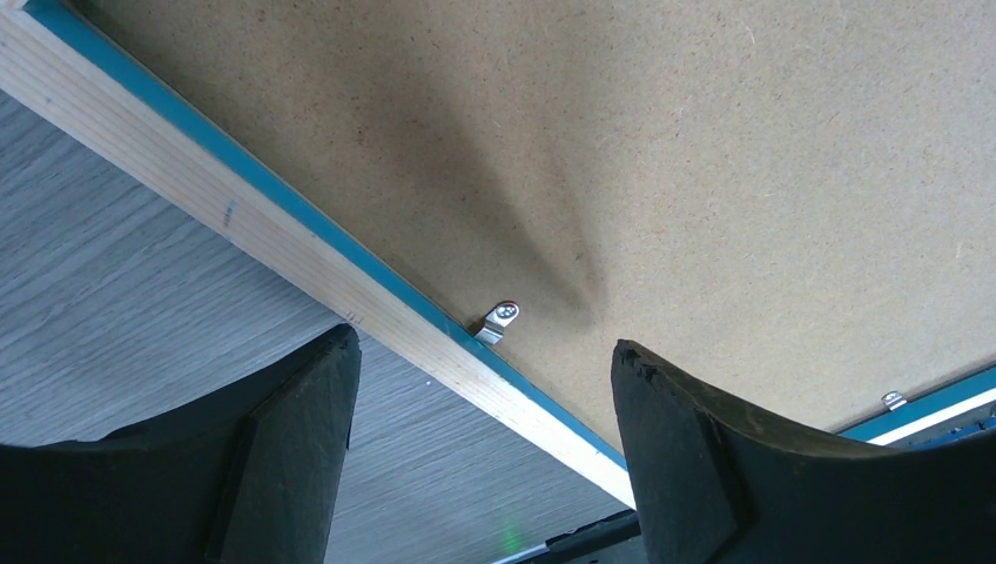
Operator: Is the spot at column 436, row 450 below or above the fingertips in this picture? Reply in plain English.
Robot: In the picture, the spot at column 436, row 450 is below the fingertips.
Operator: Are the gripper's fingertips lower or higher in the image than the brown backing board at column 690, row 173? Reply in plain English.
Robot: In the image, the gripper's fingertips appear lower than the brown backing board at column 690, row 173.
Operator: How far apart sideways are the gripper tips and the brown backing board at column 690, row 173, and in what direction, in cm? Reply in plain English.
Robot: Measured sideways from the fingers, the position of the brown backing board at column 690, row 173 is 5 centimeters right.
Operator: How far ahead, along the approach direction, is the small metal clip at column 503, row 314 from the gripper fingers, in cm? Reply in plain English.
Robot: Moving straight along its axis, the tool tip reaches the level of the small metal clip at column 503, row 314 after 1 centimeter.
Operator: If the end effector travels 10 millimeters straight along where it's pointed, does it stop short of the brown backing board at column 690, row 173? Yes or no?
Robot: Yes
